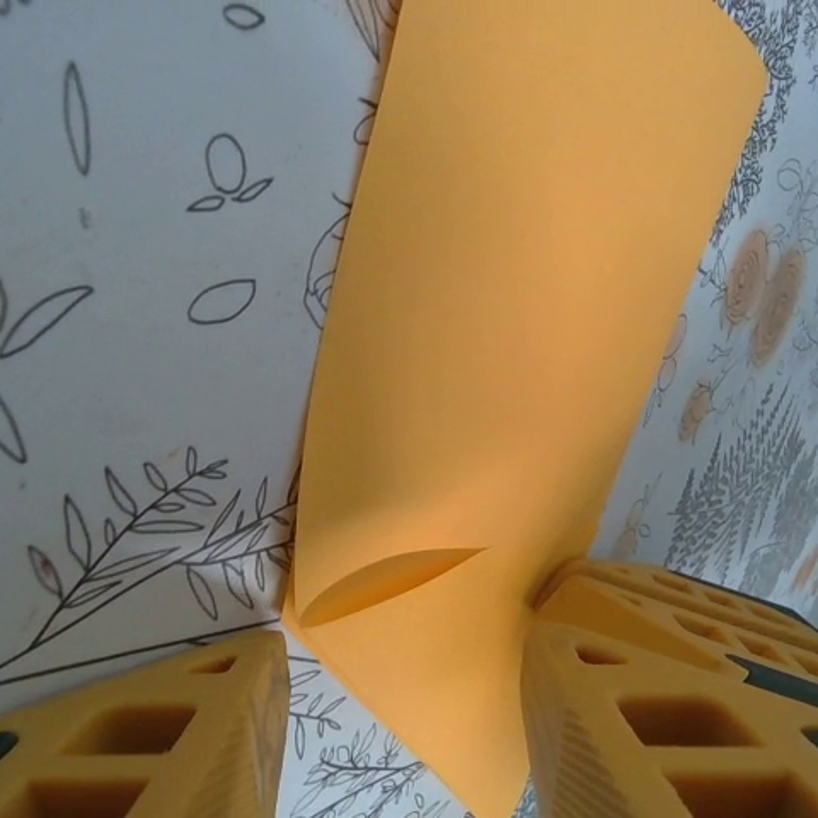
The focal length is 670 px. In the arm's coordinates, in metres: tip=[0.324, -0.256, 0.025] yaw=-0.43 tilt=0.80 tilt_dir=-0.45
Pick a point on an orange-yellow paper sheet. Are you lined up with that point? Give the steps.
Orange-yellow paper sheet: at (553, 157)
Spot straight below the gripper: (340, 611)
Error right in the image ≈ 0.045 m
Error up in the image ≈ 0.062 m
Image right, in the arm's axes = (cos(yaw), sin(yaw)) = (cos(-0.43), sin(-0.43)) = (0.909, -0.417)
Image up, in the arm's axes = (-sin(yaw), cos(yaw)) = (0.417, 0.909)
Move = error right × image right + error up × image up = 0.045 × (0.909, -0.417) + 0.062 × (0.417, 0.909) = (0.067, 0.038) m
New position = tip + move = (0.324, -0.256) + (0.067, 0.038) = (0.391, -0.218) m
Length of the move = √(0.067² + 0.038²) = 0.077 m
Lined up (within 0.02 m)? 0.077 ≥ 0.02, so no
